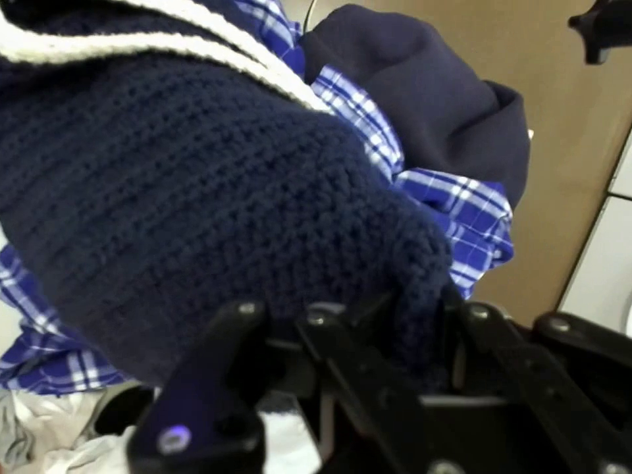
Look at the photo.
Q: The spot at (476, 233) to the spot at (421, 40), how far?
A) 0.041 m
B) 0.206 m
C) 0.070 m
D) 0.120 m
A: B
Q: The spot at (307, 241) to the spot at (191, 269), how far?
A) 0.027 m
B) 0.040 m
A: B
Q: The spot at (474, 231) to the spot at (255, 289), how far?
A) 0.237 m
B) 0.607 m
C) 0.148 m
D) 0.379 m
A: D
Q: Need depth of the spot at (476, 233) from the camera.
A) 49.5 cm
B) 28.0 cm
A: A
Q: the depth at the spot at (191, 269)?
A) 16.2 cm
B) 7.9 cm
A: A
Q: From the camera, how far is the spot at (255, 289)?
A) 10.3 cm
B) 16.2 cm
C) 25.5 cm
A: B
